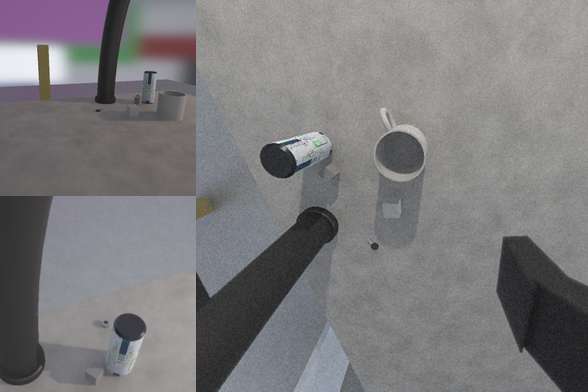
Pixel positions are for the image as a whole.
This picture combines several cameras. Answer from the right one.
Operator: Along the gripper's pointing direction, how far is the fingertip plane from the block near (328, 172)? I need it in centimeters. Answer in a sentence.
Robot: Measured along the approach axis, the fingertips are short of the block near (328, 172) by 36.1 cm.
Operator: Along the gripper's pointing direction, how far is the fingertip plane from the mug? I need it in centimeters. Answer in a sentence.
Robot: Measured along the approach axis, the fingertips are short of the mug by 37.8 cm.
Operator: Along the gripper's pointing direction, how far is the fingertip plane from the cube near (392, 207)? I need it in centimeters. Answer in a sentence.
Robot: Measured along the approach axis, the fingertips are short of the cube near (392, 207) by 35.1 cm.
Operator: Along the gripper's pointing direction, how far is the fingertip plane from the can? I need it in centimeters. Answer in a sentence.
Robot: Measured along the approach axis, the fingertips are short of the can by 26.5 cm.
